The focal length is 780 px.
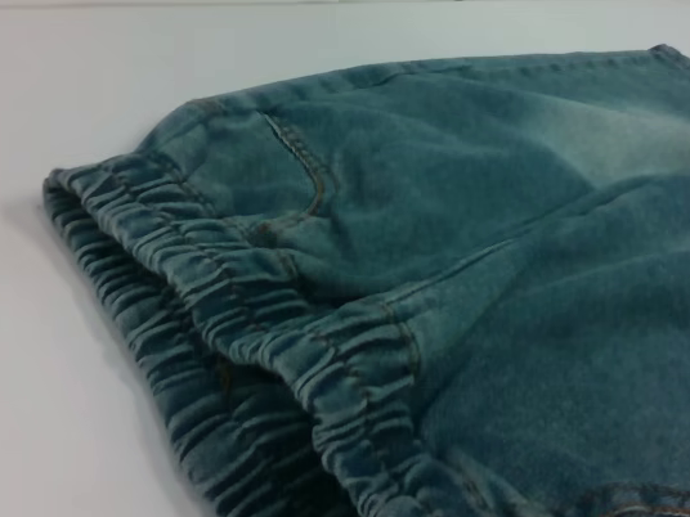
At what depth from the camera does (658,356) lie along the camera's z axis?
281 millimetres

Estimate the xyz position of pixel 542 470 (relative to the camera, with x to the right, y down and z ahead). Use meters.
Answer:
(0.057, 0.061, 0.230)

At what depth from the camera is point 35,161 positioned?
30.6cm

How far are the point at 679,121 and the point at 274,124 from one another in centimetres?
27.2

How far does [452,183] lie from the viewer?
33.7 cm

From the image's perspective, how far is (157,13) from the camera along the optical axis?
440 mm

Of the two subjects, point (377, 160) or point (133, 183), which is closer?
point (133, 183)

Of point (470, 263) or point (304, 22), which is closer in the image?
point (470, 263)

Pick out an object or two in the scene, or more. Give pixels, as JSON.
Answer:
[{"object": "waist band", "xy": [301, 383]}]

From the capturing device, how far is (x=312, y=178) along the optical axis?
0.318m

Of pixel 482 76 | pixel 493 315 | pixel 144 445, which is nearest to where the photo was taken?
pixel 144 445

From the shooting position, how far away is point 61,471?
20.3 centimetres

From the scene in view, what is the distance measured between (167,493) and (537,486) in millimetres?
103

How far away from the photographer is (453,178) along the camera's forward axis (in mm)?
341

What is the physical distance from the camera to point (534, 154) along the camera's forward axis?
0.381 m

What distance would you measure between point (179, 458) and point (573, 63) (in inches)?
16.21

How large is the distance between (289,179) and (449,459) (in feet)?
0.446

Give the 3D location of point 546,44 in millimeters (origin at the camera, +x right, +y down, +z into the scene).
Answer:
(142, -152, 562)
